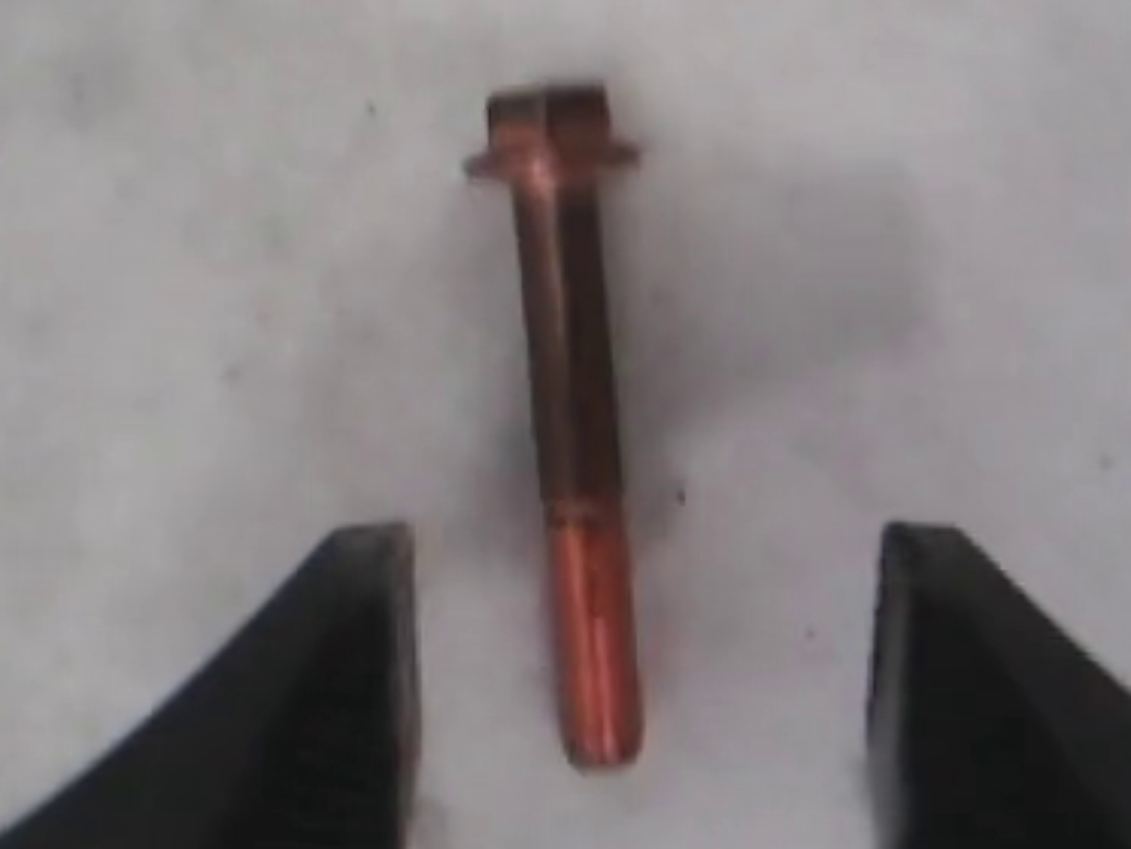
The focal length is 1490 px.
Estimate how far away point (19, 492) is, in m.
0.169
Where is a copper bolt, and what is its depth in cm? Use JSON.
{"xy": [568, 416], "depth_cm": 17.4}
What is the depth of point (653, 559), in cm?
18.4
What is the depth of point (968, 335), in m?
0.196
